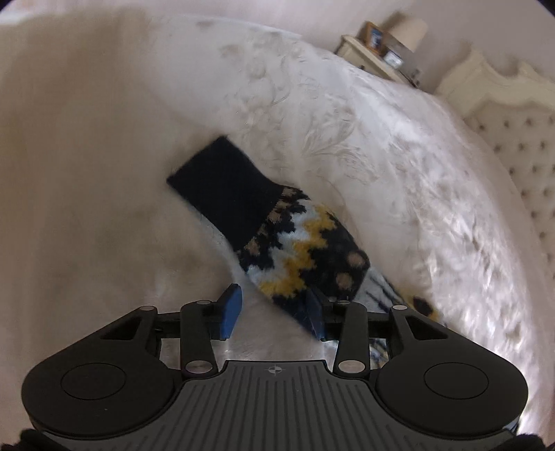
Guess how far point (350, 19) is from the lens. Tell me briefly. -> Seen from the camera, point (350, 19) lies at a depth of 1048 mm.
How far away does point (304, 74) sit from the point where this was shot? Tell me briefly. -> The camera is separated from point (304, 74) by 296 mm.
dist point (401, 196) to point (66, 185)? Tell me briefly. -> As the crow flies, point (401, 196) to point (66, 185) is 358 mm.
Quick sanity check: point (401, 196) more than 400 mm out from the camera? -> no
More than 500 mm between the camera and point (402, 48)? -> yes
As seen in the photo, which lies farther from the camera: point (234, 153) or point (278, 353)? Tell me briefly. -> Of point (234, 153) and point (278, 353), the more remote from the camera is point (234, 153).
